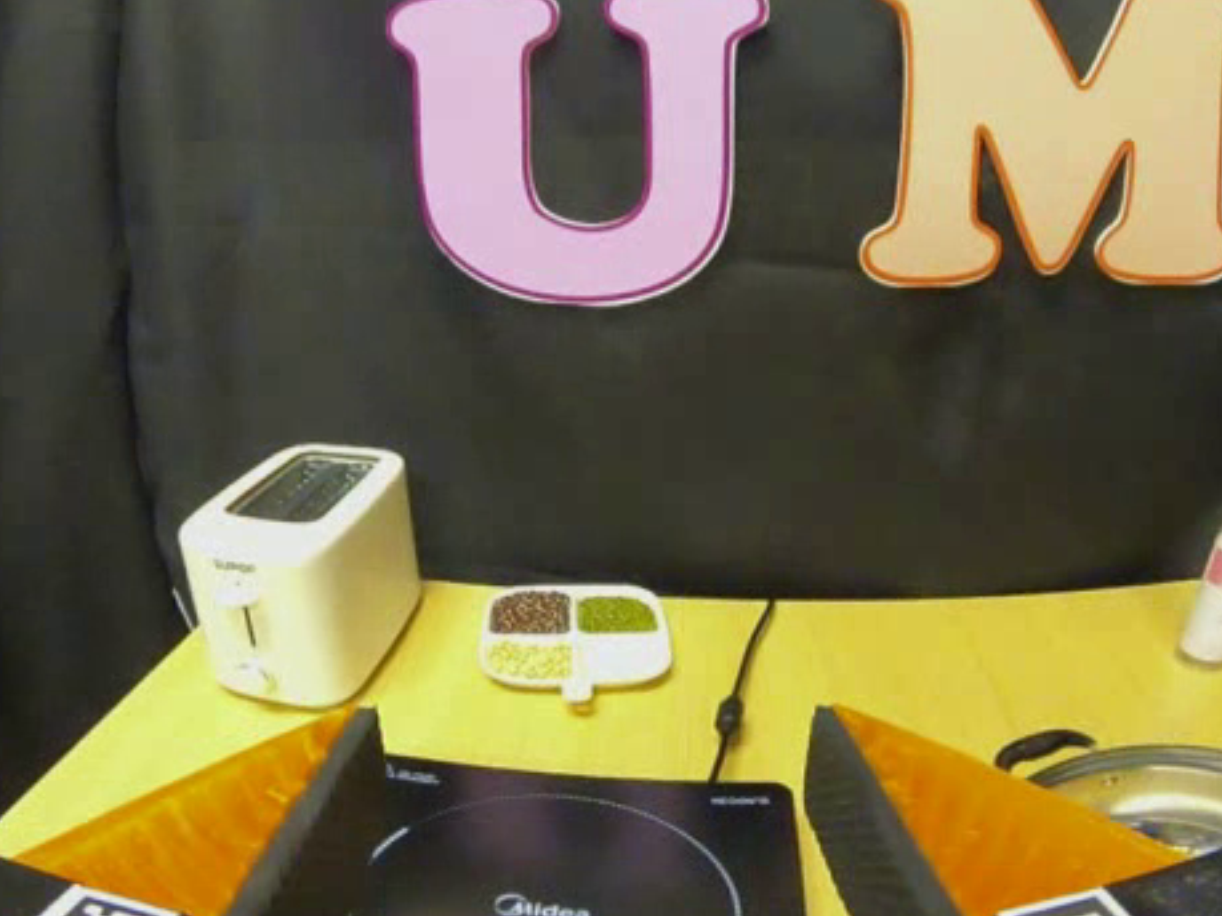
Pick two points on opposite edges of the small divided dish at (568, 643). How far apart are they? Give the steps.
Physical size ≈ 15.4 cm
Opposite edges: (480, 645), (669, 645)
Size in pixels = 669 - 480 = 189 px
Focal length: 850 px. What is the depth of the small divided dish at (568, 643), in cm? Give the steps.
Distance from the camera = focal length * physical size / size in pixels = 850 * 15.4 / 189 = 69.3 cm
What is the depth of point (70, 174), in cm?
65.1
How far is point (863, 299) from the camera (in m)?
0.645
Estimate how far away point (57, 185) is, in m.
0.641
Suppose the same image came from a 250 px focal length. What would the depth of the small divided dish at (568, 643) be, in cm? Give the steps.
Distance from the camera = focal length * physical size / size in pixels = 250 * 15.4 / 189 = 20.4 cm
